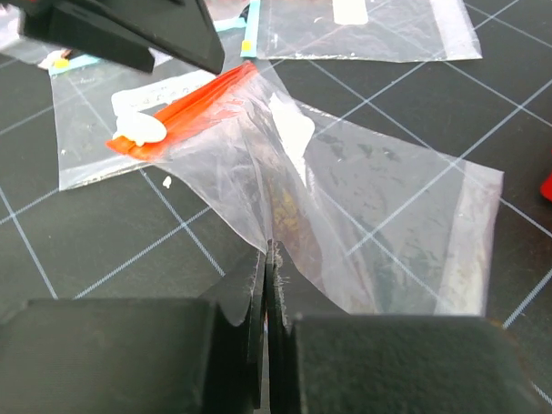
> Estimate the camera's range to pixel (154,13).
Options: 15.5 cm | 9.0 cm
15.5 cm
> If I'm looking through this camera, how far away is pixel (511,50)?
Options: 121.9 cm | 69.1 cm | 39.1 cm
39.1 cm
> What's the distance between pixel (511,50) and pixel (490,265)?
Options: 73.0 cm | 44.2 cm | 26.7 cm
26.7 cm
> I need to know which is nearer the camera, pixel (133,202) or pixel (255,33).
Options: pixel (133,202) | pixel (255,33)
pixel (133,202)
> Give an estimate of the distance between pixel (255,33) and pixel (154,13).
Options: 27.9 cm | 12.8 cm | 5.8 cm | 2.7 cm
27.9 cm
> I'd like the distance from the camera to pixel (490,265).
Options: 15.4 cm | 26.7 cm
26.7 cm
> camera to pixel (55,205) distance pls
Options: 30.3 cm | 20.5 cm
30.3 cm
> what is distance of pixel (133,331) to the camera
Options: 3.3 cm | 15.1 cm | 7.0 cm
3.3 cm
